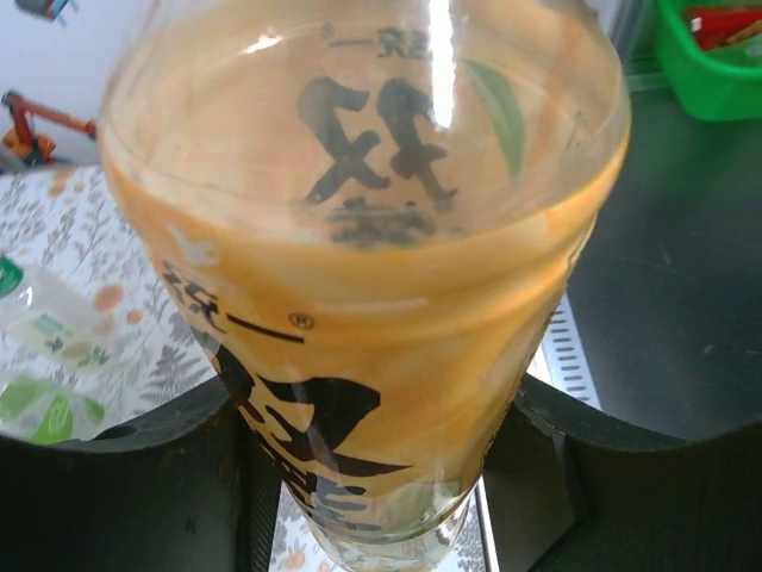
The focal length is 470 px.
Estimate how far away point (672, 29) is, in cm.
62.0
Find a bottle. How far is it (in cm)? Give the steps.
Position in the image: (43, 312)
Edge pixels: (32, 349), (69, 287)
Span in the image = √((69 - 32)² + (349 - 287)²) = 72 px
Physical span ≈ 6.9 cm
Depth = focal length · physical span / span in the image = 470 · 6.9 / 72 = 45.0 cm
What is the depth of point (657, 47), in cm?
69.0
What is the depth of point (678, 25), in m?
0.609
